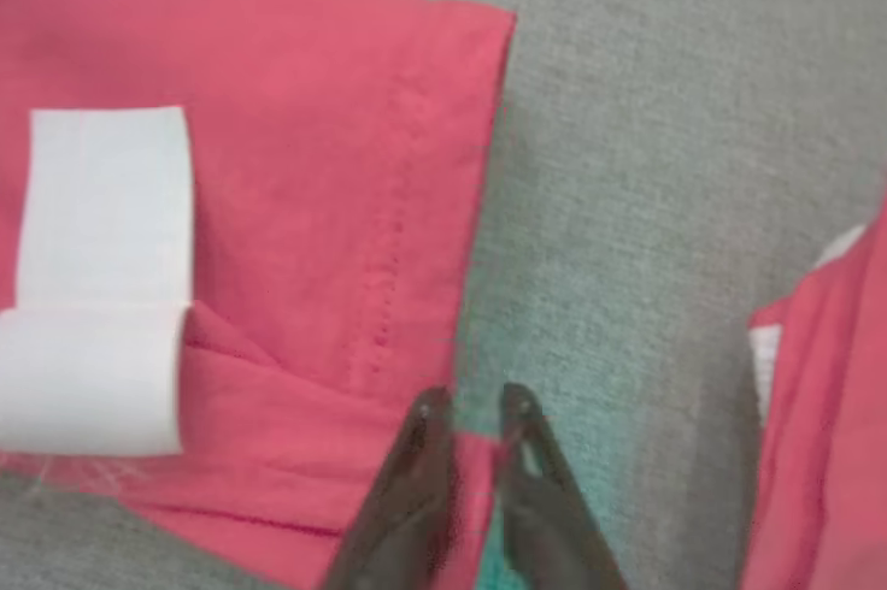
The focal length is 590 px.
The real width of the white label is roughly 0.031 metres.
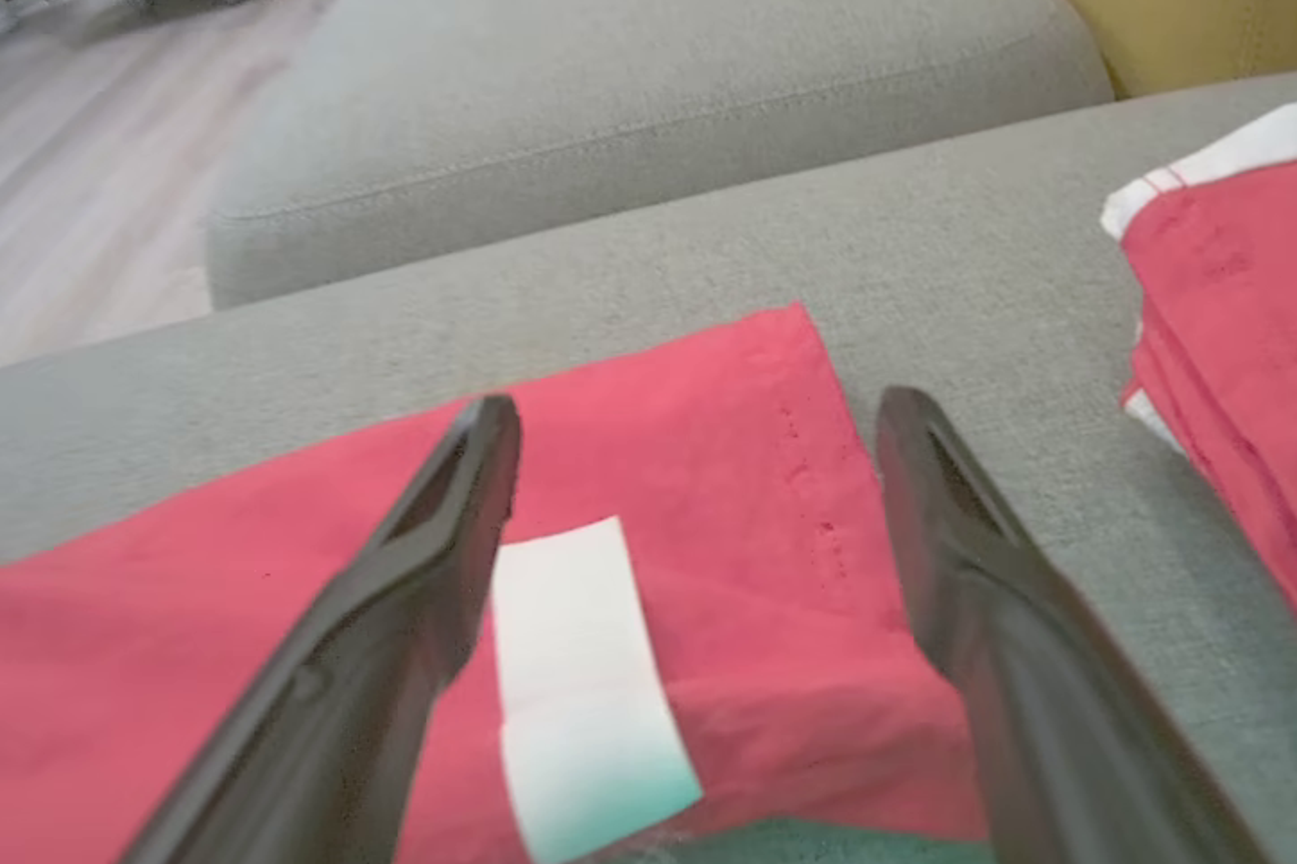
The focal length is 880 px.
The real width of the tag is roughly 0.026 metres.
